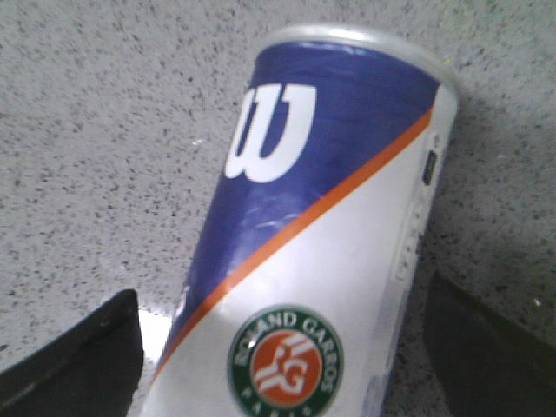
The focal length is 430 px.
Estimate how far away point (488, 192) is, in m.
0.186
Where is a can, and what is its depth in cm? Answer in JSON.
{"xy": [284, 330], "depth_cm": 11.3}
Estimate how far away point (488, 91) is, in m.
0.194
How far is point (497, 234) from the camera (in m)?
0.182
